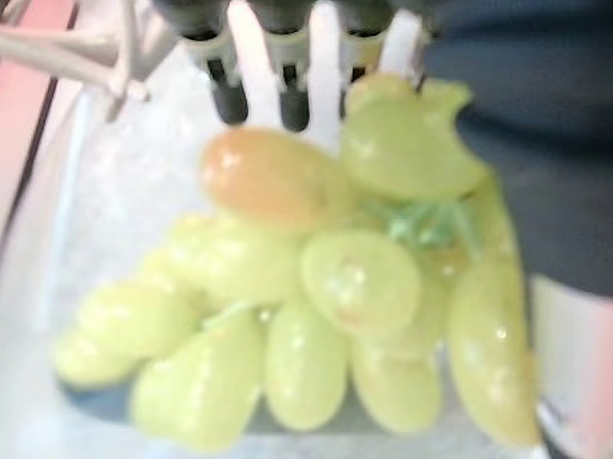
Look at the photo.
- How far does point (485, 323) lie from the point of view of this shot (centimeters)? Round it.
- approximately 11 cm
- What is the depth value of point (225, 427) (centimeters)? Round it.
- approximately 13 cm
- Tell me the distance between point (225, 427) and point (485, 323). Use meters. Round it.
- approximately 0.08 m
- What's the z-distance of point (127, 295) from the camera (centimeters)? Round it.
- approximately 15 cm
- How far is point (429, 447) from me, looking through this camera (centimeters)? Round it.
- approximately 12 cm
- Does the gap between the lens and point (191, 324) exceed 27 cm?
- no
